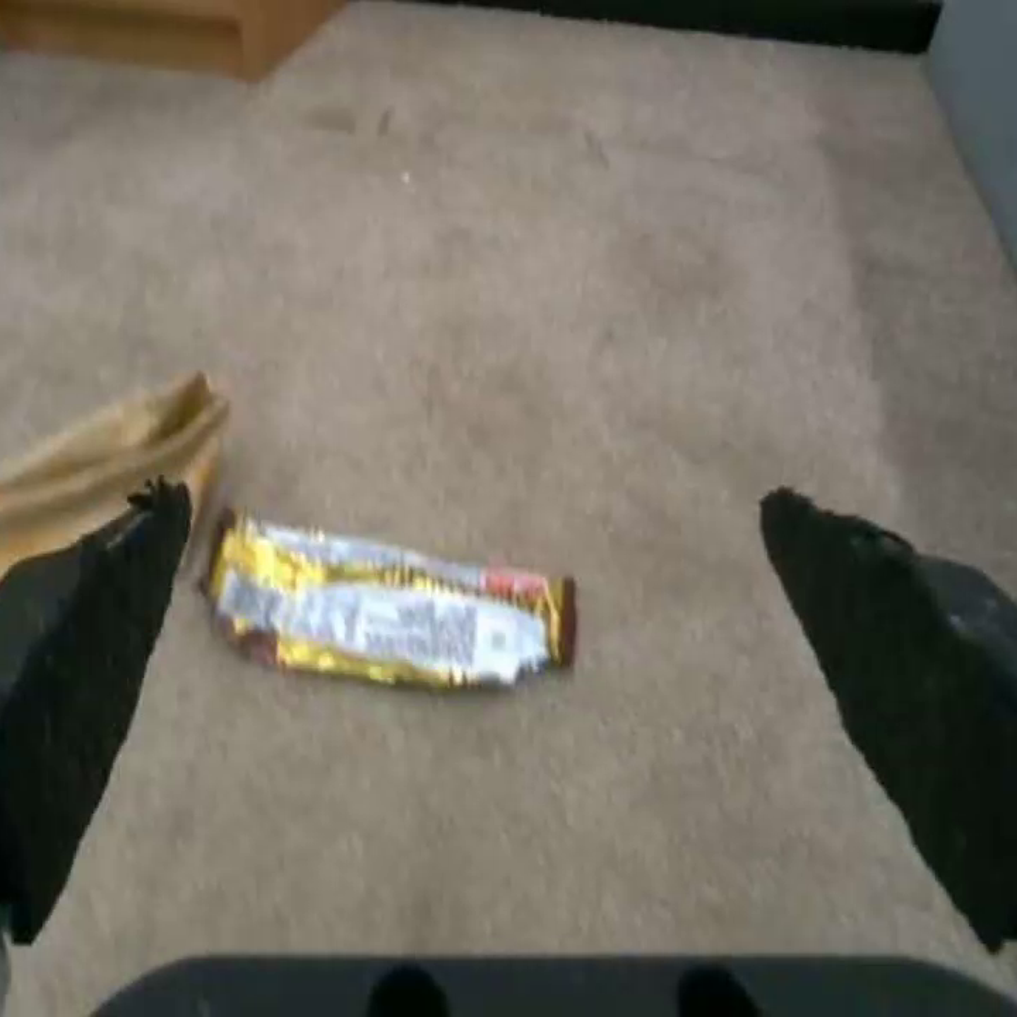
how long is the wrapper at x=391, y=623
203 mm
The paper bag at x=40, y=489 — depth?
384 mm
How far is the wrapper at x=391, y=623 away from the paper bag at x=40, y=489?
204 mm
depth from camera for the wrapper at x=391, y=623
377 mm
